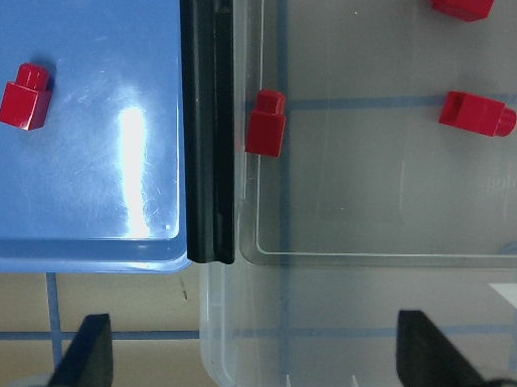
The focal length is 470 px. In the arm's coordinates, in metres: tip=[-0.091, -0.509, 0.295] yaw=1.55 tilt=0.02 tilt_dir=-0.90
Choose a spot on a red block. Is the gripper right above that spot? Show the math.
Red block: at (267, 123)
Where the gripper would land: (240, 226)
Error right in the image ≈ 0.028 m
Error up in the image ≈ 0.053 m
Image right, in the arm's axes = (cos(yaw), sin(yaw)) = (cos(1.55), sin(1.55)) = (0.021, 1.000)
Image up, in the arm's axes = (-sin(yaw), cos(yaw)) = (-1.000, 0.021)
Move = error right × image right + error up × image up = 0.028 × (0.021, 1.000) + 0.053 × (-1.000, 0.021) = (-0.052, 0.029) m
Goal = tip + move = (-0.091, -0.509) + (-0.052, 0.029) = (-0.143, -0.480) m
Length of the move = √((-0.052)² + 0.029²) = 0.060 m
Lined up (within 0.02 m)? 0.060 ≥ 0.02, so no
